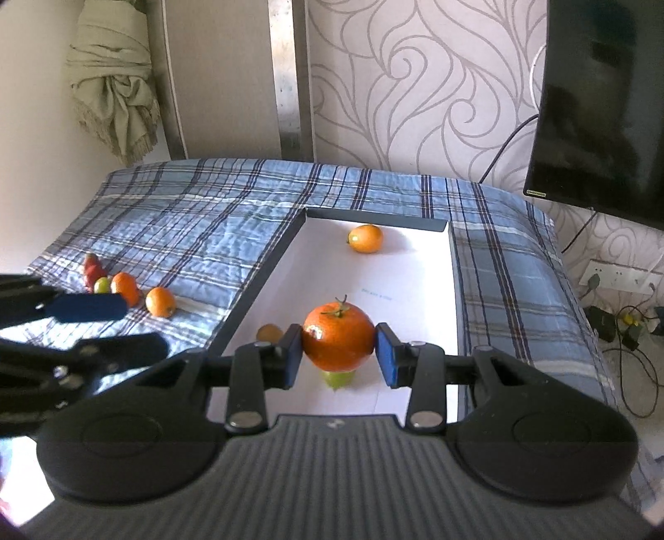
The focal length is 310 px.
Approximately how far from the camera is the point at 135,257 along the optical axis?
1.192ft

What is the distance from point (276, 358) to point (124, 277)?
11.09 inches

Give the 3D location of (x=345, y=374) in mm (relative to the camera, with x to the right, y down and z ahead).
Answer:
(6, 82, 202)

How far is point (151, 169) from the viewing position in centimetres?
56.4

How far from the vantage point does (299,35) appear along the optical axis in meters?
0.474

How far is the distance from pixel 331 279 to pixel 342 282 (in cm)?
1.3

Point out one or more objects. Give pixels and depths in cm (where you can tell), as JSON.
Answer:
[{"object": "green stem", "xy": [340, 311], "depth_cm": 14.1}, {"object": "small green fruit", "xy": [337, 379]}, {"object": "shallow dark-rimmed tray", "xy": [265, 266], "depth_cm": 27.7}, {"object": "yellow-orange oval fruit", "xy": [365, 238], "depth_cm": 33.1}, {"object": "brown kiwi-like fruit", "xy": [269, 332], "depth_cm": 23.4}]

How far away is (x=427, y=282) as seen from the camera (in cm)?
30.1

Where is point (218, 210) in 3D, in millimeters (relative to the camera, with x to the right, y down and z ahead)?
(-183, -70, 451)

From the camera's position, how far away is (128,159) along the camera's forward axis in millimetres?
609

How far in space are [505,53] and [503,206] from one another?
12.27 inches

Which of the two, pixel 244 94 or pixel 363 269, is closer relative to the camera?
pixel 363 269

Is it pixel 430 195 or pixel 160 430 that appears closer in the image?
pixel 160 430

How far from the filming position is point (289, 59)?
1.612 ft

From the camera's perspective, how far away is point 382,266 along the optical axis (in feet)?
1.066

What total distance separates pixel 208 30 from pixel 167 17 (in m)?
0.135

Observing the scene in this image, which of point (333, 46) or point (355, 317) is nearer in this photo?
point (355, 317)

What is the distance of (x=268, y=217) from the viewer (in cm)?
42.5
